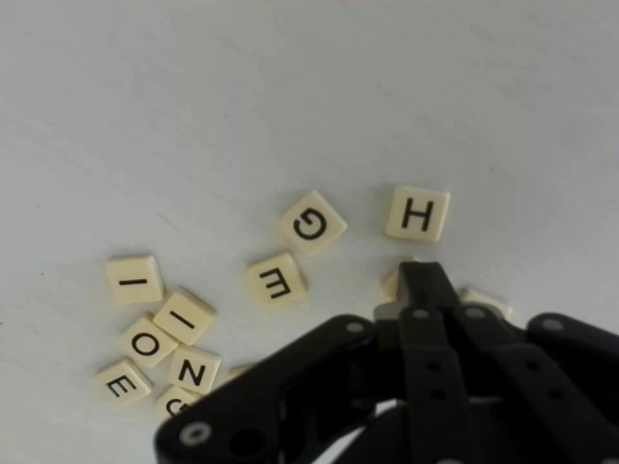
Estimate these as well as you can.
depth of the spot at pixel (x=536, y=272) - 6.6 inches
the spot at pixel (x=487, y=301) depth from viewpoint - 6.8 inches
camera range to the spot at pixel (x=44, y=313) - 7.8 inches
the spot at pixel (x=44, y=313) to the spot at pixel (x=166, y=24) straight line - 4.9 inches
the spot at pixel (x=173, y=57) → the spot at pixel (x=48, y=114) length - 1.9 inches
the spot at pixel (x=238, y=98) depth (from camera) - 6.2 inches
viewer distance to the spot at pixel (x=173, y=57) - 6.1 inches
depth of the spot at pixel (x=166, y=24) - 5.9 inches
